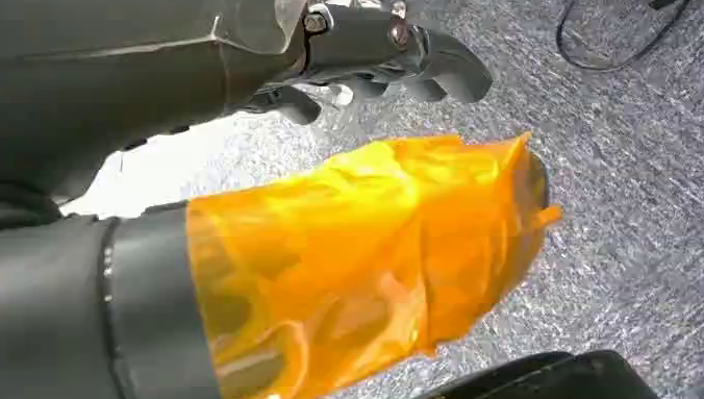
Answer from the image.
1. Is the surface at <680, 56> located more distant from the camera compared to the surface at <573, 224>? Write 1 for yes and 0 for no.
0
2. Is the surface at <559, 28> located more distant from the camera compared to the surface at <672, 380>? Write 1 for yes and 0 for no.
1
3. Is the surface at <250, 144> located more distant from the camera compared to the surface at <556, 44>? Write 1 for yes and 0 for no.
1
